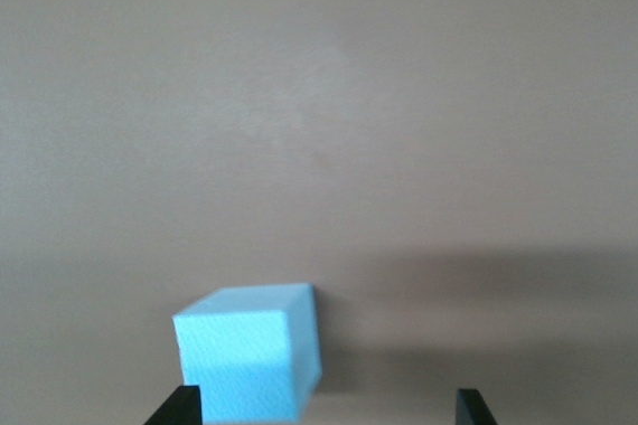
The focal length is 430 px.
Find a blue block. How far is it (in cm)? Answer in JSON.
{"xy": [247, 339], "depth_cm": 21.1}
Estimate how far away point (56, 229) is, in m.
0.28
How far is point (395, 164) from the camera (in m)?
0.26
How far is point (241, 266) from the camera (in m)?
0.27
